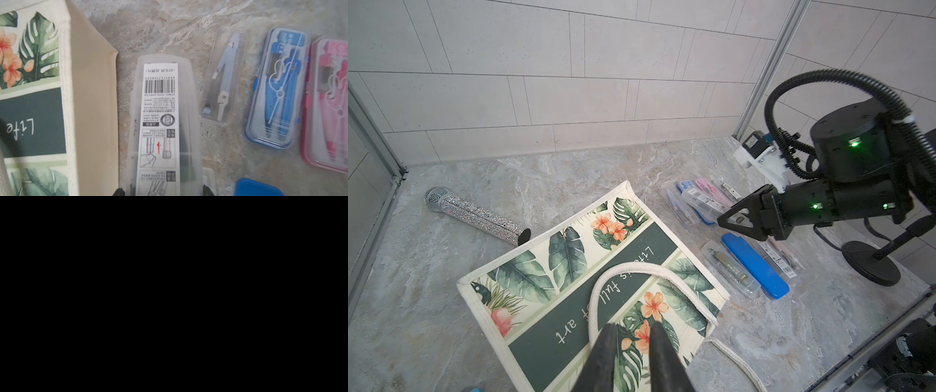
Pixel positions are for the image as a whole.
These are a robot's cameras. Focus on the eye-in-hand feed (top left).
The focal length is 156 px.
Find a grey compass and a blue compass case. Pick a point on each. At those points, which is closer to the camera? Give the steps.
Grey compass: pixel (224, 78), depth ≈ 23.0 cm
Blue compass case: pixel (278, 93), depth ≈ 19.8 cm
Depths: 19.8 < 23.0
Closer to the camera: blue compass case
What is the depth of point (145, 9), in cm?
29.0
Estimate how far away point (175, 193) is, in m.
0.08
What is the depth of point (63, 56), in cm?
15.7
